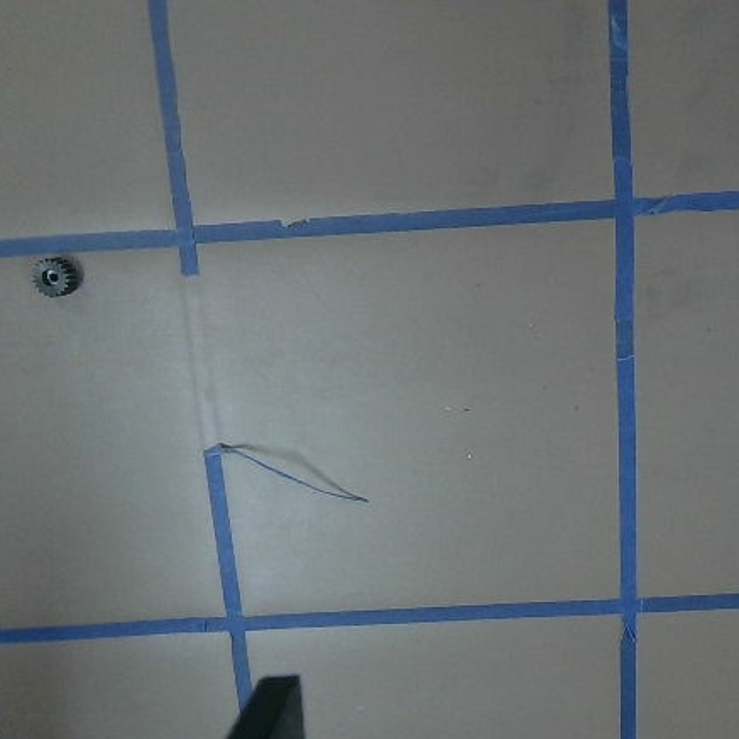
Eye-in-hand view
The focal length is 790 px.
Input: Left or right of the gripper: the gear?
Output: Left.
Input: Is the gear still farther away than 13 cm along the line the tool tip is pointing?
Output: Yes.
